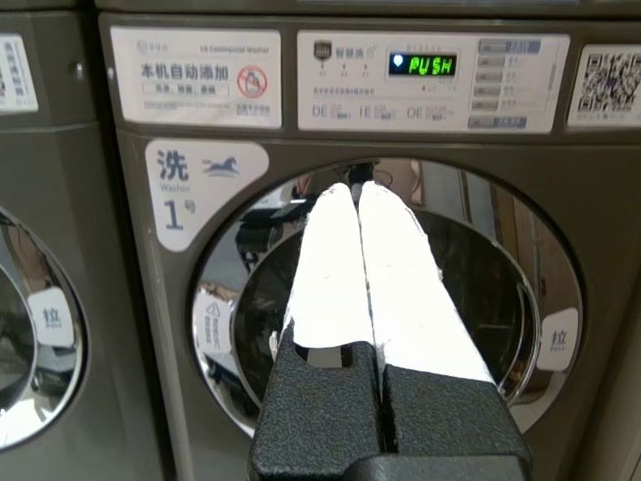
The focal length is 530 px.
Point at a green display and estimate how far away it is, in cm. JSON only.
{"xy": [410, 65], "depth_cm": 55.2}
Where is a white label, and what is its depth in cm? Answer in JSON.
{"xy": [198, 75], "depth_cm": 57.5}
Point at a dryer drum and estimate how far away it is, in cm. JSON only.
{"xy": [499, 251], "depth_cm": 66.2}
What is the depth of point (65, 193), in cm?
67.8
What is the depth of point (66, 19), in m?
0.60
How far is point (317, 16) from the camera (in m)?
0.53
